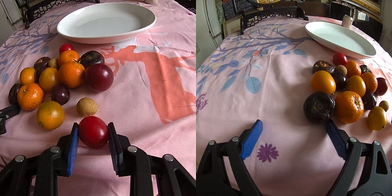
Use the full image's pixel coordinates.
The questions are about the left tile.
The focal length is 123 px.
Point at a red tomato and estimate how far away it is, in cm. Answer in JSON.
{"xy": [93, 131], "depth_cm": 10.5}
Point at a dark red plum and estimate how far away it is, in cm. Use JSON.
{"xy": [99, 77], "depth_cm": 15.2}
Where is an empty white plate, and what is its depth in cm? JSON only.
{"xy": [106, 23], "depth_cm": 28.8}
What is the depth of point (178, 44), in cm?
19.7
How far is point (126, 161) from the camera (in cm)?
7.0
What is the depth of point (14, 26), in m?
1.13
